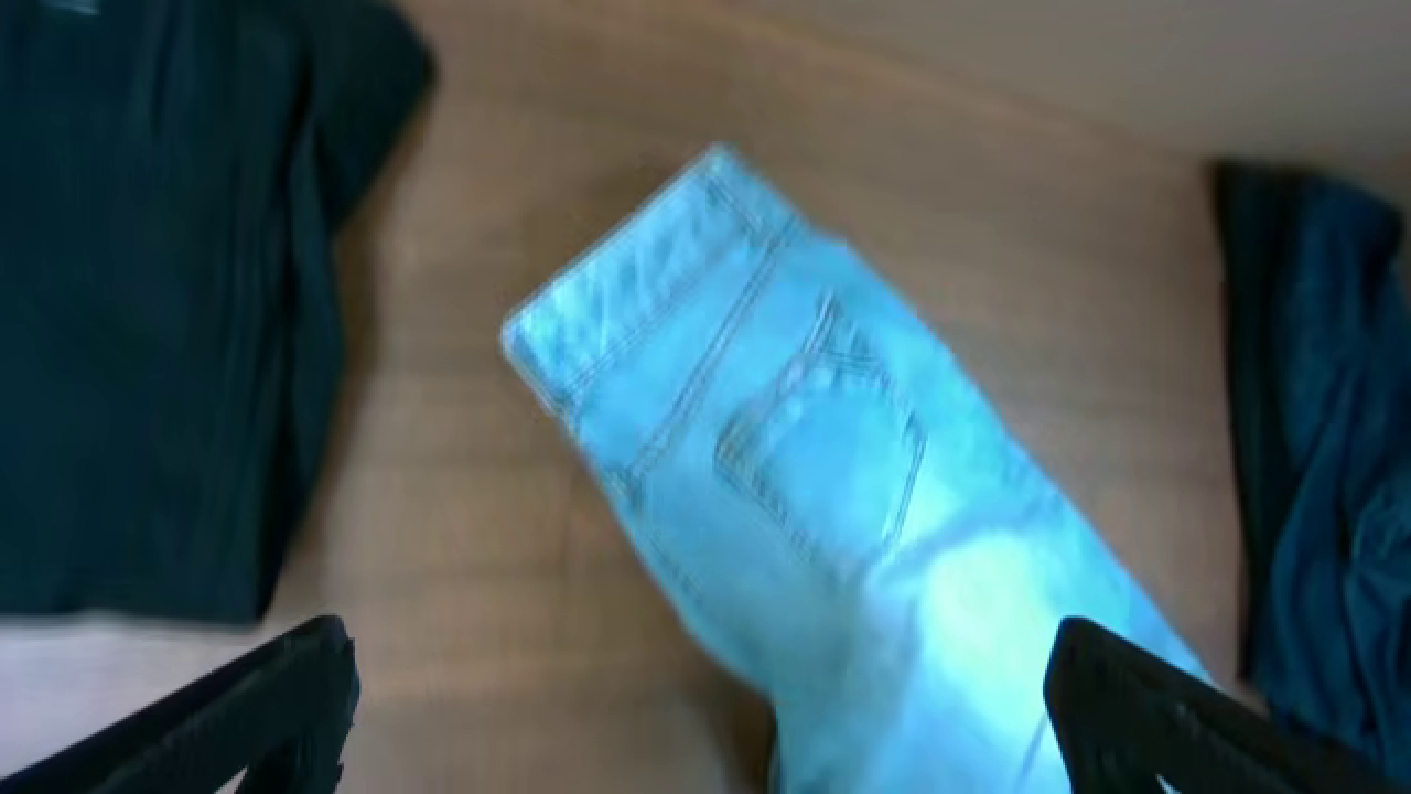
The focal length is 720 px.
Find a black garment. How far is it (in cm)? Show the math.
Location: (1310, 232)
Opposite edges: (1307, 174), (1344, 742)
Size in the image = sqrt((1344 - 1307)**2 + (742 - 174)**2) = 569 px
Real size ~ 46.3 cm
Depth = focal length * real size / size in the image = 720 * 46.3 / 569 = 58.6 cm
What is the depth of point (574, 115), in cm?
37.4
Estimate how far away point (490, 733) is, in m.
0.32
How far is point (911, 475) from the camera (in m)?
0.39
